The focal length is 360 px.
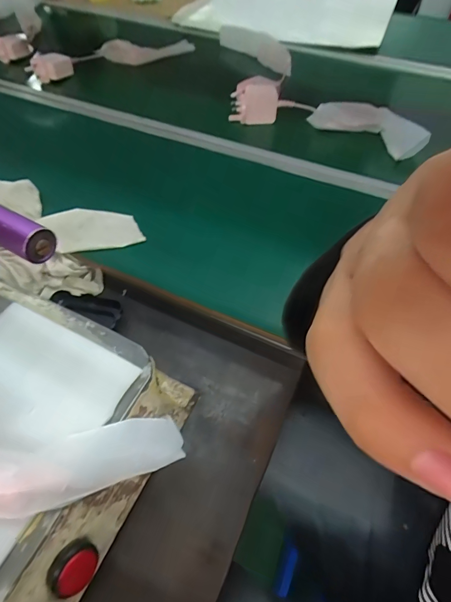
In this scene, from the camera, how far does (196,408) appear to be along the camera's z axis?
1.466 feet

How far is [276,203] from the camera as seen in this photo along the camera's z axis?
1.800ft

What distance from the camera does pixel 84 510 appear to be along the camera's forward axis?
338 millimetres

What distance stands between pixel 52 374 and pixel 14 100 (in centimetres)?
71.0

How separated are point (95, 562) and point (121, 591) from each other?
0.050 meters

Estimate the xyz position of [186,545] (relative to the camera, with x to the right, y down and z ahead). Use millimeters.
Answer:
(-41, 253, 370)

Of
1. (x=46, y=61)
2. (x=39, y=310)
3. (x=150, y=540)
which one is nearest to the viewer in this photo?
(x=150, y=540)

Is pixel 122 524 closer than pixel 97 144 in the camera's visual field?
Yes

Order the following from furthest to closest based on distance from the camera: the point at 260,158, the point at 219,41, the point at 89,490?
1. the point at 219,41
2. the point at 260,158
3. the point at 89,490

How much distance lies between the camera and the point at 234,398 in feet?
1.490

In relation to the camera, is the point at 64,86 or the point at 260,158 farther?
the point at 64,86

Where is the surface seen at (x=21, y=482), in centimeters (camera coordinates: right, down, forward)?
(-16.9, 15.1, 29.6)

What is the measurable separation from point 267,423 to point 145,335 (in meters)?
0.205

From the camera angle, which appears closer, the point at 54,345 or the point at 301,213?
the point at 54,345

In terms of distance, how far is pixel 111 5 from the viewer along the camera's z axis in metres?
1.090

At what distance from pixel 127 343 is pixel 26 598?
23.3 centimetres

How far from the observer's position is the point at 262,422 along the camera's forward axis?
17.30 inches

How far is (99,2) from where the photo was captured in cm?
109.6

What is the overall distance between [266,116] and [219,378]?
52.4 centimetres

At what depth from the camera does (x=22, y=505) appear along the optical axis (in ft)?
0.971

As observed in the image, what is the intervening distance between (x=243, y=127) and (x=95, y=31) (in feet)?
2.926

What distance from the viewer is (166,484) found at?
1.300 ft

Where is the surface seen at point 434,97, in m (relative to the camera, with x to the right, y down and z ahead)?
(0.510, -0.497, 0.873)
